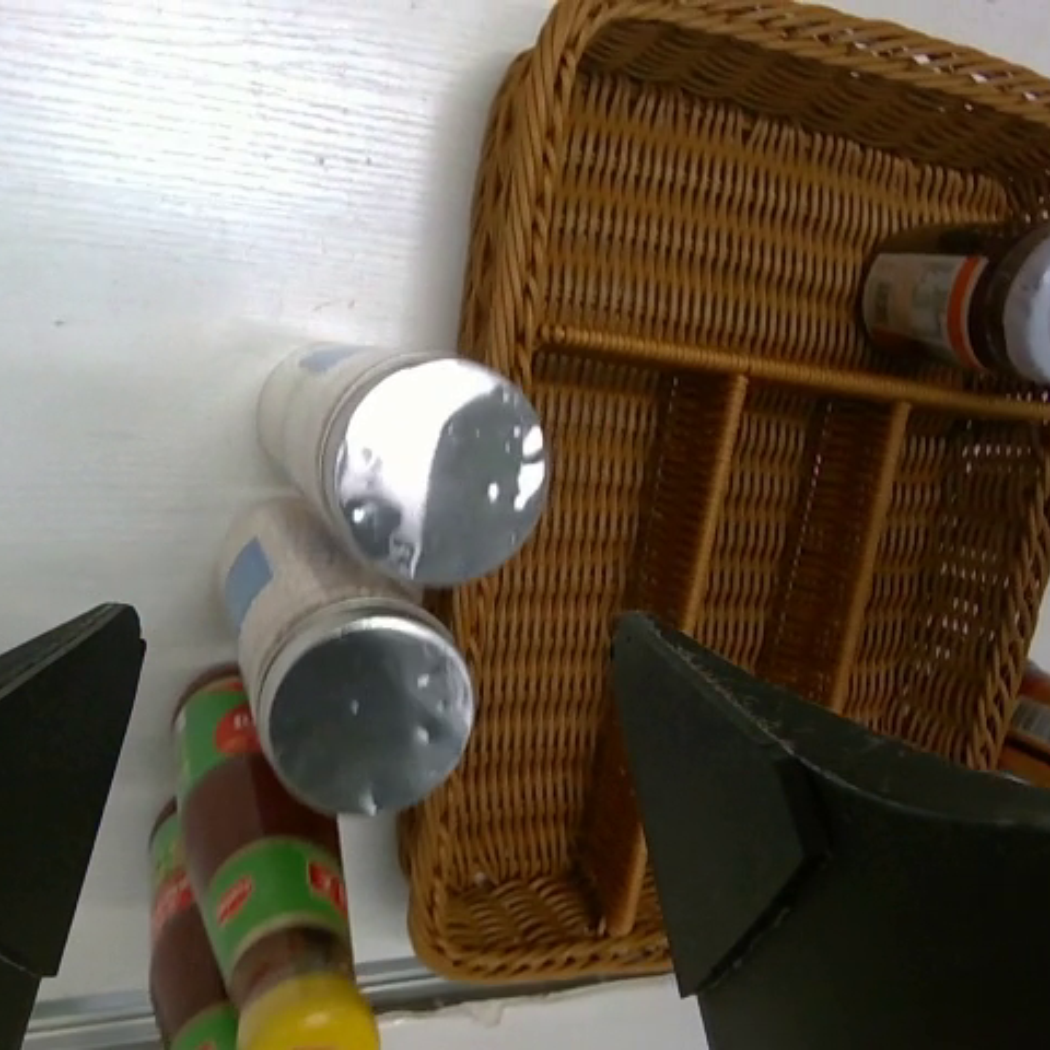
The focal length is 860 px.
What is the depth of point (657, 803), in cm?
12.2
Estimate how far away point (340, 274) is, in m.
0.342
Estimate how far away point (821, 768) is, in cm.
7.8
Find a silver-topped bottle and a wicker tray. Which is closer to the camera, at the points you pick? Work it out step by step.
Silver-topped bottle: at (414, 449), depth ≈ 21.0 cm
Wicker tray: at (838, 508), depth ≈ 39.3 cm
Depths: 21.0 < 39.3
Closer: silver-topped bottle
